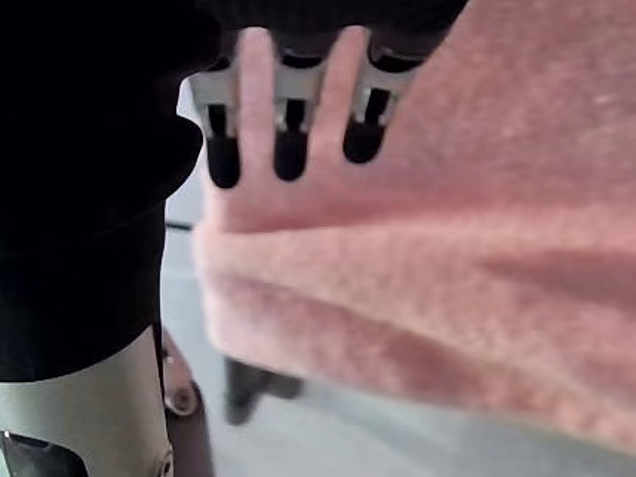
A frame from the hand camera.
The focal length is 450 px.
Is the point at (378, 246) more remote from the camera than the point at (95, 363)? Reply YES or NO.
YES.
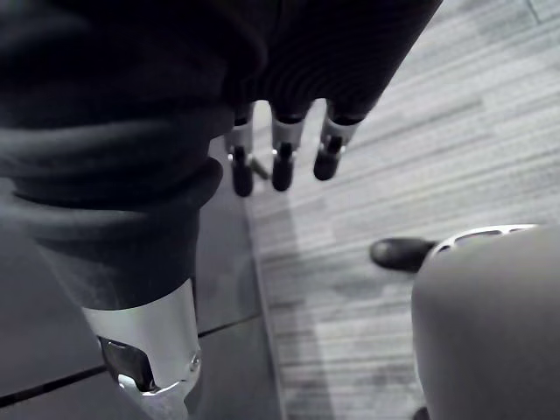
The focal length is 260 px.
Is the point at (60, 143) more remote from the camera than the point at (371, 139)? Reply YES or NO.
NO.
